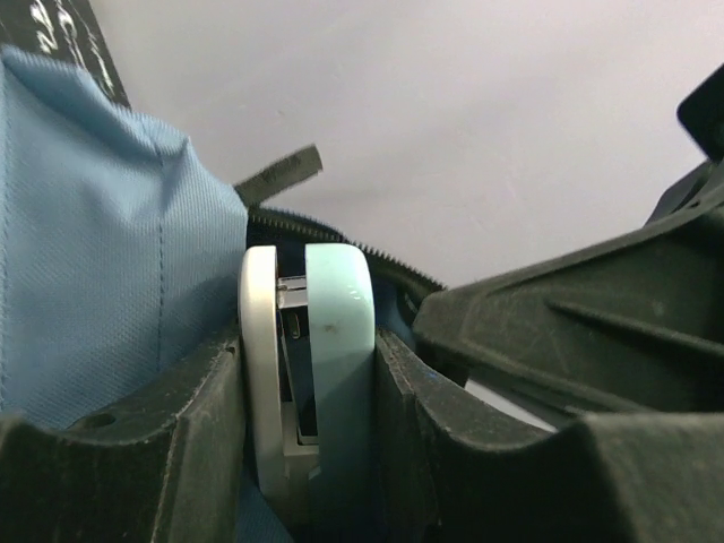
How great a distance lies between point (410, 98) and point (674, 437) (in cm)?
53.3

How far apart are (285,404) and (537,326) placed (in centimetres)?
6.8

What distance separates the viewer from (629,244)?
0.136 metres

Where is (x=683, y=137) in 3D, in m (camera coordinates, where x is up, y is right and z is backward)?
(0.126, 0.302, -0.484)

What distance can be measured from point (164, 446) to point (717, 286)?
14.4 centimetres

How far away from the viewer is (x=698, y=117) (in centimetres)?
20.0

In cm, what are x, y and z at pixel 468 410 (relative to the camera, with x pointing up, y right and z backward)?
(-2.3, 1.8, -8.3)

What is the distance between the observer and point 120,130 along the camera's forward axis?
0.434 ft

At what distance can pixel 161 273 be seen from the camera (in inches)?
5.05

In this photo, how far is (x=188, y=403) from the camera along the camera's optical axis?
3.20 inches

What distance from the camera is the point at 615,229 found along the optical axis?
0.496 metres

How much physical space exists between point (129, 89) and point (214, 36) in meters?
0.119

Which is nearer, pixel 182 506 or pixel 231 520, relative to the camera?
pixel 182 506

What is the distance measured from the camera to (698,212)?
13.6 cm

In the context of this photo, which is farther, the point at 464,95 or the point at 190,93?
the point at 190,93

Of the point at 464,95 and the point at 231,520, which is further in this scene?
the point at 464,95

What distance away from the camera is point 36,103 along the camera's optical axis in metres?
0.123
